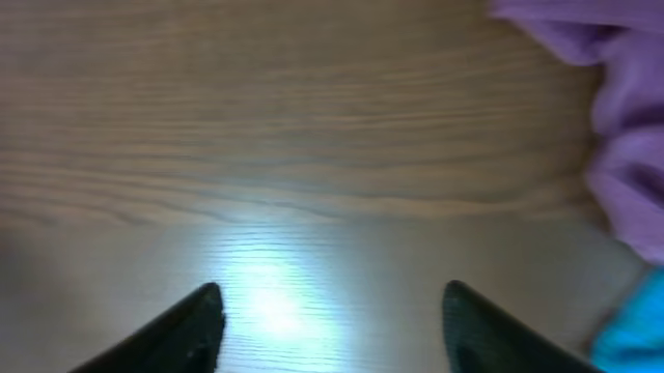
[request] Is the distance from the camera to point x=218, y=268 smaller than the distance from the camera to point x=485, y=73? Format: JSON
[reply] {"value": false}
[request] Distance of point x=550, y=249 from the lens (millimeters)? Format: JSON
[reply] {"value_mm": 275}
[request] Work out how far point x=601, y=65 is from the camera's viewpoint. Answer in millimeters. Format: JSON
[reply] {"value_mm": 244}
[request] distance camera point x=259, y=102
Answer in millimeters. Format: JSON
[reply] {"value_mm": 274}
